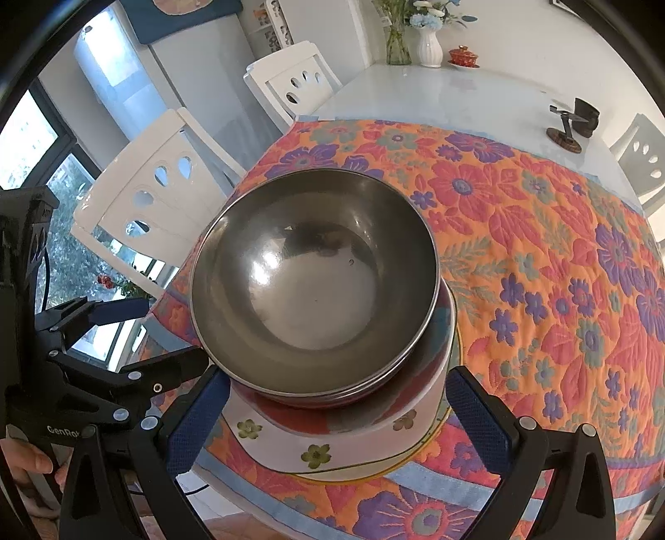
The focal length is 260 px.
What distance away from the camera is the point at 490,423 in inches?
2.58

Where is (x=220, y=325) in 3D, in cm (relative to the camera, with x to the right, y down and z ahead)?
(-5.4, 1.6, 11.3)

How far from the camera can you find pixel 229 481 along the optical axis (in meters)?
0.173

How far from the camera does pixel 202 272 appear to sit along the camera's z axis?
11.5 centimetres

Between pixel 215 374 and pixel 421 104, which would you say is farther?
pixel 421 104

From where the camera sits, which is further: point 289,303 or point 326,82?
point 326,82

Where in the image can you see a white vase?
[430,45]

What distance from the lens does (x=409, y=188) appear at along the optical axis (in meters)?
0.277

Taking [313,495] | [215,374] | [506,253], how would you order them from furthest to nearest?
[506,253] > [313,495] > [215,374]

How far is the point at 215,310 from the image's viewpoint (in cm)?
11.5

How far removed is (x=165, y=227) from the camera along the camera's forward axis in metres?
0.435

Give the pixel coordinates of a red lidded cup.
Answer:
(461, 54)

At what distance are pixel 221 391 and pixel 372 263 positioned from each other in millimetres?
97

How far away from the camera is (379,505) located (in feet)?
0.476

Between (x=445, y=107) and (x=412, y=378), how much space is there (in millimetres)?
510

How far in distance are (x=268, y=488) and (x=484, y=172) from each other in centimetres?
42.6

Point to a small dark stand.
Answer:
(567, 130)

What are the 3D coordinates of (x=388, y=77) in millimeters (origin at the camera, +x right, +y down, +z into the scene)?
(156, -607, 517)

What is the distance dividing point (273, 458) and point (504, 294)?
0.765 ft

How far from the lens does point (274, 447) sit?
0.456ft
